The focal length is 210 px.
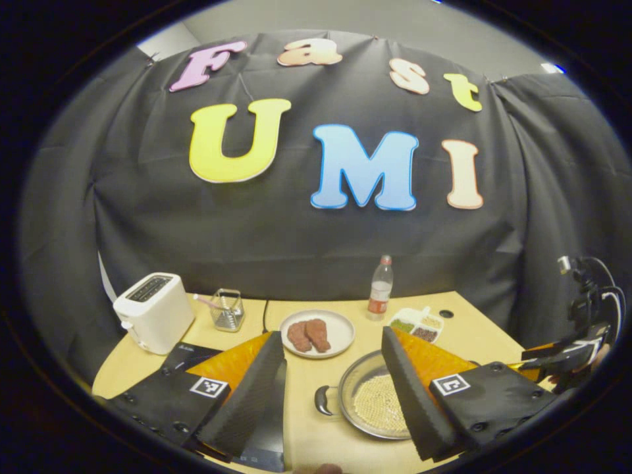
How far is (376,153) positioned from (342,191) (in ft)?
0.623

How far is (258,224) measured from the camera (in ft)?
2.111

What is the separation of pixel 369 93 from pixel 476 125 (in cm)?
53.0

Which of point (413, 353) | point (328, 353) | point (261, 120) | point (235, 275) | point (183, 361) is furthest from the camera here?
point (235, 275)

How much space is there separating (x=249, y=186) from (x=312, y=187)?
0.195 meters

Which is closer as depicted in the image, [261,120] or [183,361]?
[183,361]

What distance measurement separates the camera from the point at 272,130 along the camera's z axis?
1.934 feet

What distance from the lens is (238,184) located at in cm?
60.7

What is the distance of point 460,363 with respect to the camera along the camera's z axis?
72 millimetres

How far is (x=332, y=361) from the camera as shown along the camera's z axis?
43.5 centimetres

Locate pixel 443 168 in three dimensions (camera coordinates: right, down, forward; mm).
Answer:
(469, -290, 640)

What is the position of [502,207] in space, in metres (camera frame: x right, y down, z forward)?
(0.851, -0.161, 0.672)

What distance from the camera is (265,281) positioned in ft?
2.288

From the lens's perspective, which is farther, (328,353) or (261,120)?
(261,120)

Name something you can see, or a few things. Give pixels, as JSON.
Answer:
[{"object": "white toaster", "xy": [153, 313]}]

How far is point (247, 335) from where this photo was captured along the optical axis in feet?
1.693

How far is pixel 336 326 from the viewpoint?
1.848 feet

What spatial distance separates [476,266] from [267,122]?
1.053 m
